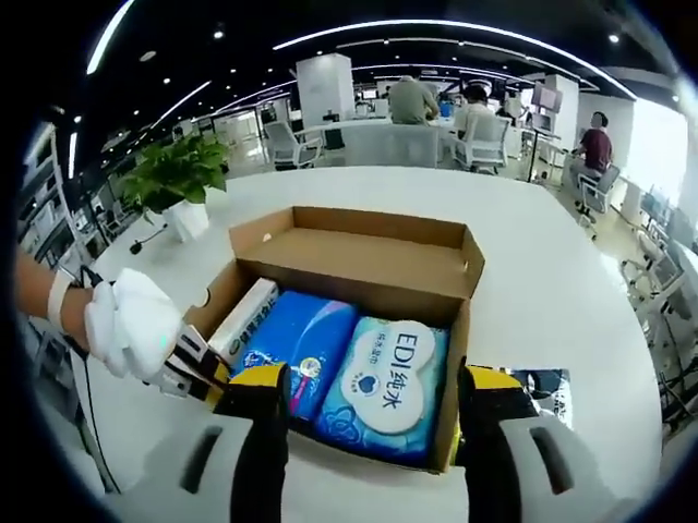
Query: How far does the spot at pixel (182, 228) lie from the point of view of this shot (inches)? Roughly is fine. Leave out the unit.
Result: 20
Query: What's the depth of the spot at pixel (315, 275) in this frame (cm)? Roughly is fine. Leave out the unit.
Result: 25
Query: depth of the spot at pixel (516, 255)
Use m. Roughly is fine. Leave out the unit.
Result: 0.38
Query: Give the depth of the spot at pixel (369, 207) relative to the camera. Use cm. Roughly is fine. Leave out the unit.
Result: 56
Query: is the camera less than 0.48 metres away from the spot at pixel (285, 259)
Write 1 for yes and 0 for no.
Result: 1
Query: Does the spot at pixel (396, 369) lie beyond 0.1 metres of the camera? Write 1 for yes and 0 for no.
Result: 1
